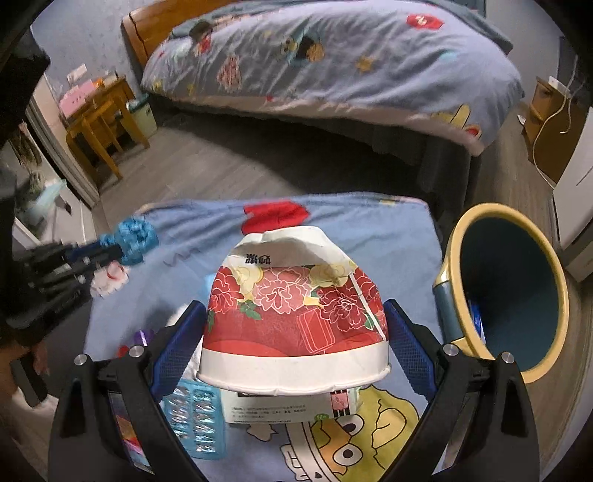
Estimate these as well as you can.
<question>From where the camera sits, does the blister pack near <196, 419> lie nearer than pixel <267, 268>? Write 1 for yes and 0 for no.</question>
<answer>0</answer>
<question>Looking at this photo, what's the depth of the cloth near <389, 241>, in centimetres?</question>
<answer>26.7</answer>
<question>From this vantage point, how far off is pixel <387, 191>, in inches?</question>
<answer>24.8</answer>
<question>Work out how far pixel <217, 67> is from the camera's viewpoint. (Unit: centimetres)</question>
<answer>64.5</answer>
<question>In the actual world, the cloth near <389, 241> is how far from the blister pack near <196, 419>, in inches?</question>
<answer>11.9</answer>
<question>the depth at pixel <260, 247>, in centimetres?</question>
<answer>11.0</answer>
